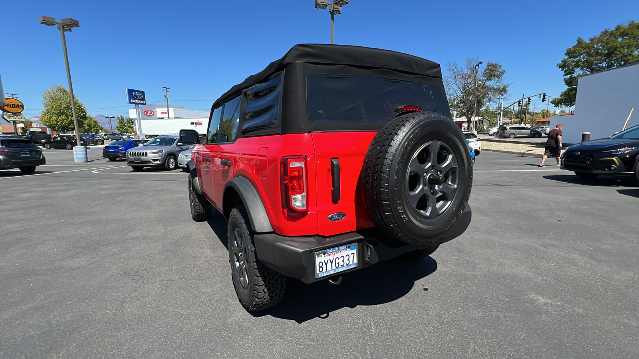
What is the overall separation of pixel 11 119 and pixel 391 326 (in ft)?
258

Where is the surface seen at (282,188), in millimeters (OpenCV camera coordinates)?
(-248, 58, 2119)

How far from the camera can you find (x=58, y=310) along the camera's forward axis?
2.71 meters

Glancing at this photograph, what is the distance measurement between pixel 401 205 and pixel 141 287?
268cm

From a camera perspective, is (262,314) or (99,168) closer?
(262,314)

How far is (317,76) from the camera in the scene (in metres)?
2.38

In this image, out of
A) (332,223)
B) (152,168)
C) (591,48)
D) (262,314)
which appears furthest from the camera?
(591,48)

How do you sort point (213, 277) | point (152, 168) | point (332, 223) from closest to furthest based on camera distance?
1. point (332, 223)
2. point (213, 277)
3. point (152, 168)

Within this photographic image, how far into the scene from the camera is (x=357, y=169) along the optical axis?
2287 mm

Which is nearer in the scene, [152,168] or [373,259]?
[373,259]

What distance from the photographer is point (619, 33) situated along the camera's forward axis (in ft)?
121

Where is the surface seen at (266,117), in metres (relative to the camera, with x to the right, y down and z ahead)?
(-0.43, -0.50, 2.57)

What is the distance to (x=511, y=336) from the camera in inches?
89.3

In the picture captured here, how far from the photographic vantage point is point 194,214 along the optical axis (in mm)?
5277

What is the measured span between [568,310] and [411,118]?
2.08m

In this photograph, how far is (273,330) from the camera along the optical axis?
2.40 meters

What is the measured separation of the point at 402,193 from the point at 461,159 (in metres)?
0.68

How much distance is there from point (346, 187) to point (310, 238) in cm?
44

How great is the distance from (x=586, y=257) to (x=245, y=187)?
3.86m

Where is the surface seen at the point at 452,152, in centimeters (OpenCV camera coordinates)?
(99, -20, 235)

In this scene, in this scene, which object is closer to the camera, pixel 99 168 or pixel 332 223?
pixel 332 223

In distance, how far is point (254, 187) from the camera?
8.16ft

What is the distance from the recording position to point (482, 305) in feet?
8.74
